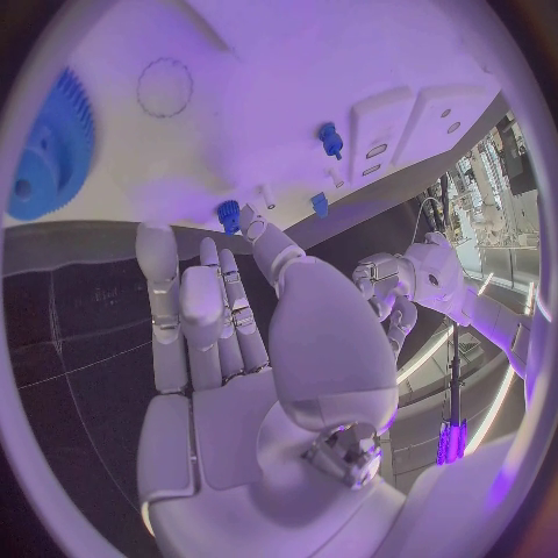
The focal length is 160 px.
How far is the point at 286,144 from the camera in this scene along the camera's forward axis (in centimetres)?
9.6

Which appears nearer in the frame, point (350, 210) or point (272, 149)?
point (272, 149)

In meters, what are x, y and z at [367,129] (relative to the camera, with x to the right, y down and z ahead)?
(0.073, -0.093, 0.087)

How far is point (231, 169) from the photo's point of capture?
0.099 meters

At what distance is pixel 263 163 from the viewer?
106mm

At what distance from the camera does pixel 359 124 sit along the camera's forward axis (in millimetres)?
82

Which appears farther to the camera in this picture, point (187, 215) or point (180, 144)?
point (187, 215)

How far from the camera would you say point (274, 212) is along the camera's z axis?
7.88 inches

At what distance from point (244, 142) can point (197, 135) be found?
3.0cm

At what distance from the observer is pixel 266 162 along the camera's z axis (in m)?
0.106

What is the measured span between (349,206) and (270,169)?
253 millimetres

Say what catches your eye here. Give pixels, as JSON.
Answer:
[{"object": "toothed blue gear", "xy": [47, 144]}]

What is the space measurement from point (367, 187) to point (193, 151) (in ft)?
0.891

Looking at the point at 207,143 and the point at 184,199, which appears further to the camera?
the point at 184,199

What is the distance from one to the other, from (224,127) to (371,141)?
0.120 meters

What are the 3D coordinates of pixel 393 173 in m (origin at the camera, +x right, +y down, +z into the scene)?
(0.201, -0.141, 0.194)

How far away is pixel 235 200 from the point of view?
0.137 metres

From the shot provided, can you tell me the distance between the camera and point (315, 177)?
0.152 metres
